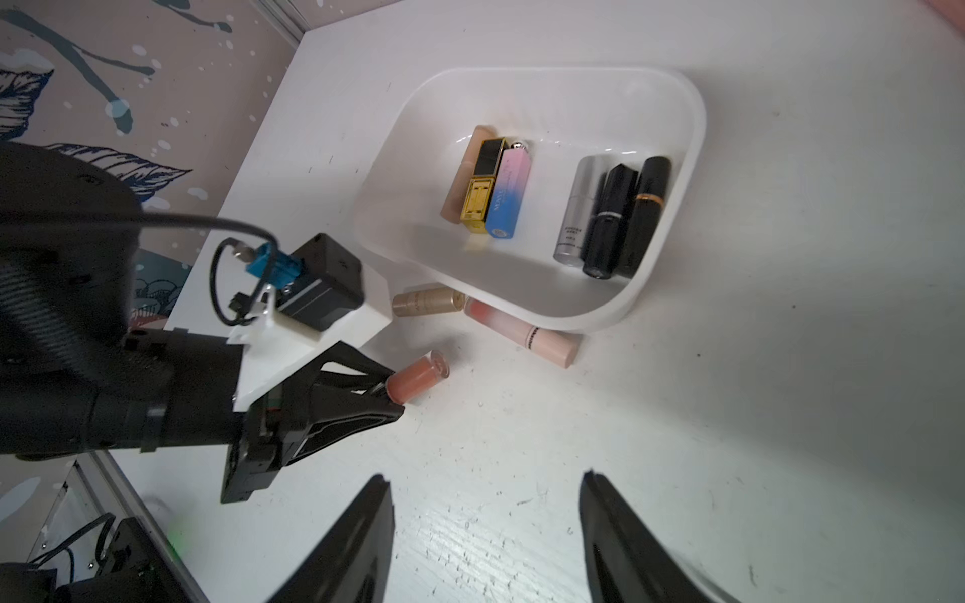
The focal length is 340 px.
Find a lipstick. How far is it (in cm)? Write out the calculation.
Position in the image: (655, 174)
Endpoints: (624, 276), (662, 157)
Apparent span = √((662 − 624)² + (276 − 157)²) = 125 px
Real span ≈ 8.3 cm
Distance = focal length × real span / apparent span = 340 × 8.3 / 125 = 22.6 cm
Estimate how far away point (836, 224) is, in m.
0.195
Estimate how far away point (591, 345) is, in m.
0.234
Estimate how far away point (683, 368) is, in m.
0.207
